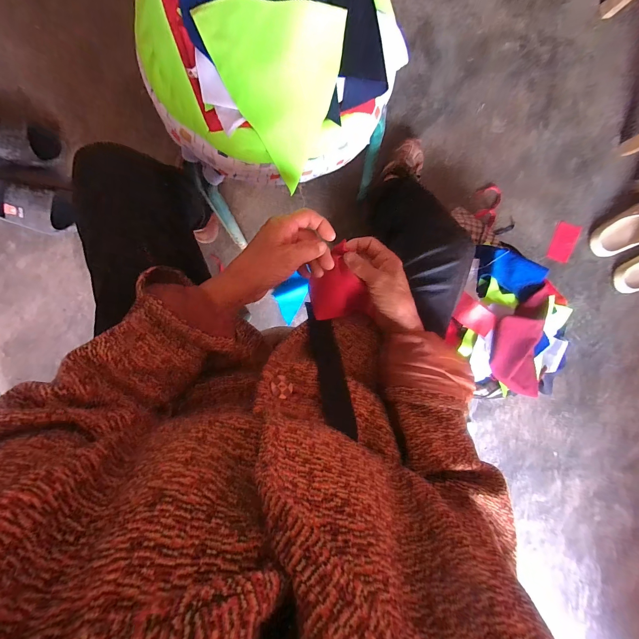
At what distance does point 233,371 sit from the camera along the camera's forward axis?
0.366m

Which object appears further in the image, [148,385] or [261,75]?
[261,75]

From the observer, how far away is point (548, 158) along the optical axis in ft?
2.480

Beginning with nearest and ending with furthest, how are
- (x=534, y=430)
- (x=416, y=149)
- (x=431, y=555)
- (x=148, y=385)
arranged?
(x=431, y=555) < (x=148, y=385) < (x=416, y=149) < (x=534, y=430)

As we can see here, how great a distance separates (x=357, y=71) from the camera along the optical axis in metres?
0.330

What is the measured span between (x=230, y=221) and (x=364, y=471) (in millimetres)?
478

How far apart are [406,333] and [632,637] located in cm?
139.1

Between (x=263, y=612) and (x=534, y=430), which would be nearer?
(x=263, y=612)

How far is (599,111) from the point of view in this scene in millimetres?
758

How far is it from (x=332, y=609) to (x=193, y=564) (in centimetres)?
6.6

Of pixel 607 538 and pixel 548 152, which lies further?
pixel 607 538

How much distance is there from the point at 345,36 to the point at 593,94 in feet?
2.827

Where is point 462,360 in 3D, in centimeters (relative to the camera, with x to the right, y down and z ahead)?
(17.7, 5.0, 36.9)

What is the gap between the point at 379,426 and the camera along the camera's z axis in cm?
32.9

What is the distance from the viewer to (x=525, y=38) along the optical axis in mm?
729

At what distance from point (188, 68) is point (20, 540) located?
422mm

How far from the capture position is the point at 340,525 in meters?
0.181

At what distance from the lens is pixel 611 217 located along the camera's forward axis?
77.4cm

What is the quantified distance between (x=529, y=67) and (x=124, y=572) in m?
1.120

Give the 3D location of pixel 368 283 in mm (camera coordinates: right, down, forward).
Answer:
(60, -44, 362)

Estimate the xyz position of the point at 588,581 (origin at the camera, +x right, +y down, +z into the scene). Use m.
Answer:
(0.796, 0.774, 0.880)

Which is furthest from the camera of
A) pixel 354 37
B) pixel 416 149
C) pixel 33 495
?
pixel 416 149

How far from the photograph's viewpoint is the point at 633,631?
0.916 m
